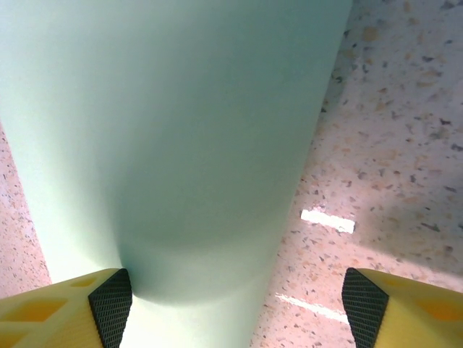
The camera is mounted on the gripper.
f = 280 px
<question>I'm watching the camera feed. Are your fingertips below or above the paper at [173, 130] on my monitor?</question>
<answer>The fingertips appear below the paper at [173, 130] in the frame.</answer>
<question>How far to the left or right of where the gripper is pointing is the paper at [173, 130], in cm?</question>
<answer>Estimate: 1.7cm to the left.</answer>
